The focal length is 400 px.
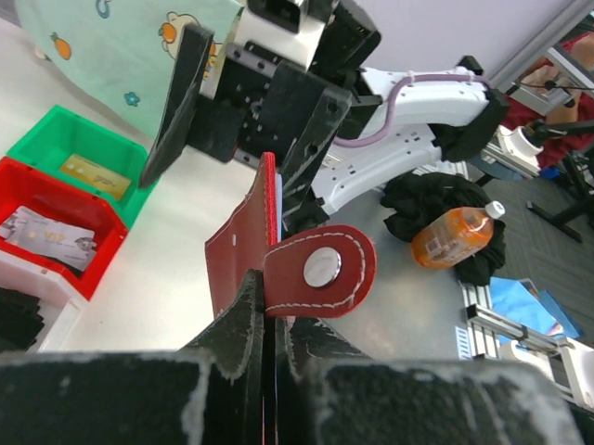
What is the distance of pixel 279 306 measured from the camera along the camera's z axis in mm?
105

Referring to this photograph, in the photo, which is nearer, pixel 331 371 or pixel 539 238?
pixel 331 371

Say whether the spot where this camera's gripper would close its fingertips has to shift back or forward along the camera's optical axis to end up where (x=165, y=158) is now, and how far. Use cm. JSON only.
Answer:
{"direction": "forward", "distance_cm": 14.0}

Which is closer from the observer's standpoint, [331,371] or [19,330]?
[331,371]

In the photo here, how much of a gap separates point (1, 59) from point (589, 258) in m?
4.07

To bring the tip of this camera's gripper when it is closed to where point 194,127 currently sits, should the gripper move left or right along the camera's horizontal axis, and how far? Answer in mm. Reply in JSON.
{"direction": "left", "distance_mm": 76}

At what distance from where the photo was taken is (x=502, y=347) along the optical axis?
0.89 meters

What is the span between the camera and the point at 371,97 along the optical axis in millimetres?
428

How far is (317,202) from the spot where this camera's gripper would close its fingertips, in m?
0.48

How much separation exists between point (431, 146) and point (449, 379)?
0.59 meters

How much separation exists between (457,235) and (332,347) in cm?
79.8

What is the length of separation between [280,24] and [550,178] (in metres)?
4.49

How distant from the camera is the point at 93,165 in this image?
2.092 ft

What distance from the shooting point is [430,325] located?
0.82 metres

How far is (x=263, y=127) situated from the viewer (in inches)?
12.86

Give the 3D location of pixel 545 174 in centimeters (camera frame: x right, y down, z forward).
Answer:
(240.9, -46.5, 400.6)

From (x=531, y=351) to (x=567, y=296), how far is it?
244.2 cm

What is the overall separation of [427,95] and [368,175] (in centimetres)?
17.1

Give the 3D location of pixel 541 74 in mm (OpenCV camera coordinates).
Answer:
(565, -343, 953)

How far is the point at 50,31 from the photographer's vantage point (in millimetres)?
602

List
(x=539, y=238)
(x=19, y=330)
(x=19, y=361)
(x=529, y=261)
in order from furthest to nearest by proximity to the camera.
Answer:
(x=539, y=238) → (x=529, y=261) → (x=19, y=330) → (x=19, y=361)

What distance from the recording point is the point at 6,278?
464 mm

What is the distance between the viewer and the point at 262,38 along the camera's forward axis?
0.951ft

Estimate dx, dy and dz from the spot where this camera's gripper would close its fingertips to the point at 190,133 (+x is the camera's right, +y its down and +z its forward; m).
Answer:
(-0.080, -0.093, 0.184)

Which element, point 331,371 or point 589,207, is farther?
point 589,207

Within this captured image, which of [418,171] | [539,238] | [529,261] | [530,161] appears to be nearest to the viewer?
[418,171]

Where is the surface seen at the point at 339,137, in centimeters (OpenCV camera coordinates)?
(4.4, -9.0, 42.7)
